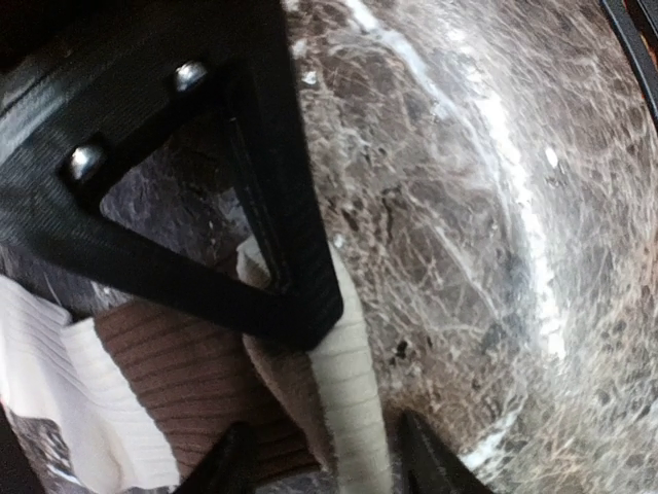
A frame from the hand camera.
> Estimate the real-world distance between the spot at [57, 444] and the spot at [190, 92]. Measure in millimeters.
218
> Checking: how far is the spot at [57, 444] from my camera right now? Measure in millimeters.
147
> Tell me how far it is between the spot at [270, 378] and the spot at [433, 273]. Measure in millimeters.
52
> ok so the spot at [190, 92] and the spot at [446, 449], which one is further away from the camera in this shot
spot at [446, 449]
> Compute the norm of the vector from the spot at [446, 449] to the spot at [430, 190]. Measure in millimeters.
69
> How far back from the lens is the spot at [433, 273]? Measure in millimeters.
90
> How far away from the viewer does the spot at [270, 378] sit? Measure in millimeters.
91
